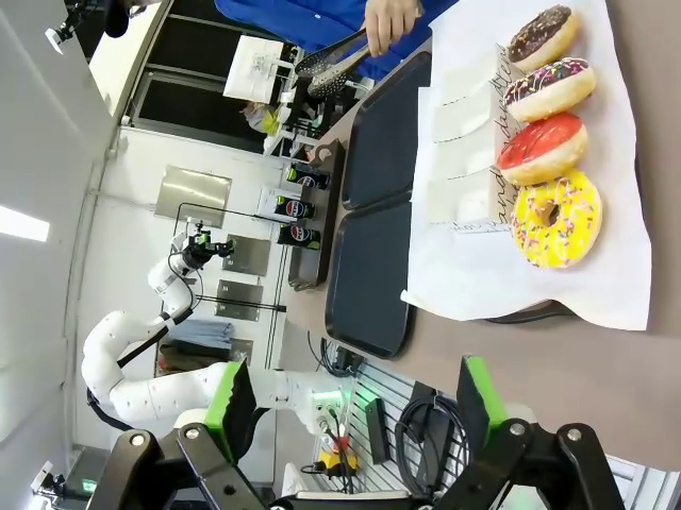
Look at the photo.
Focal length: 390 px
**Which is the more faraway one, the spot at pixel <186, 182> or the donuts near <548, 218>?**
spot at pixel <186, 182>

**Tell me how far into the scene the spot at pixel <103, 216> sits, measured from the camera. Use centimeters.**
379.5

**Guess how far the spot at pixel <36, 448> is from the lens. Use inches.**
93.9

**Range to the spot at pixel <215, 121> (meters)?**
4.404

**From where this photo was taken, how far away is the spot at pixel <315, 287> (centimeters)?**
94.1

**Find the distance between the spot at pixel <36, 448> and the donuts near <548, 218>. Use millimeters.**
3994

